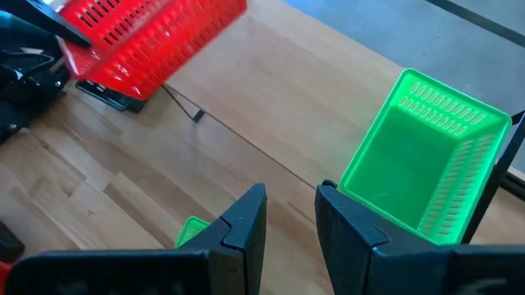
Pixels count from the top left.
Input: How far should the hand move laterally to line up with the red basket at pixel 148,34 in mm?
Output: left by 103
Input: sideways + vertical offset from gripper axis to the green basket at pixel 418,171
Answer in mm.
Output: right by 163, then down by 75
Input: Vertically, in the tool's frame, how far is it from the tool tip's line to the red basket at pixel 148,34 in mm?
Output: up by 67
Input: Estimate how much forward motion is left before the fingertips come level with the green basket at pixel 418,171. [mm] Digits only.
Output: 178
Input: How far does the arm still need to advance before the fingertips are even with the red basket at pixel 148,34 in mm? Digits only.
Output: 128
